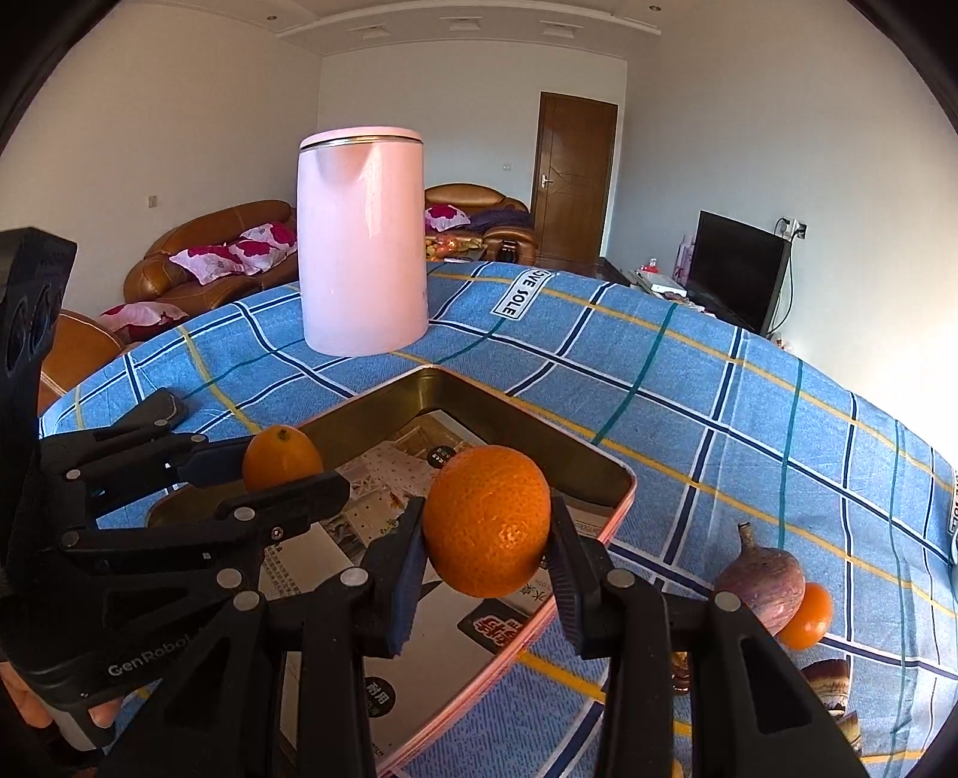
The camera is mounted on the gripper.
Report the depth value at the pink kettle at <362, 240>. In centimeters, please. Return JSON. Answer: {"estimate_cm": 27.8}
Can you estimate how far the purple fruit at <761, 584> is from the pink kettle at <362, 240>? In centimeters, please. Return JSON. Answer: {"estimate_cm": 35.8}
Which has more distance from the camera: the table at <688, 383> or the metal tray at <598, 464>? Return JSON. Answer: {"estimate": "table"}
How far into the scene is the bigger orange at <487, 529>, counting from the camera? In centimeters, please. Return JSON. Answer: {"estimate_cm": 9.1}
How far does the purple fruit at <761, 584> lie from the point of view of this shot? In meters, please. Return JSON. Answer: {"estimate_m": 0.115}
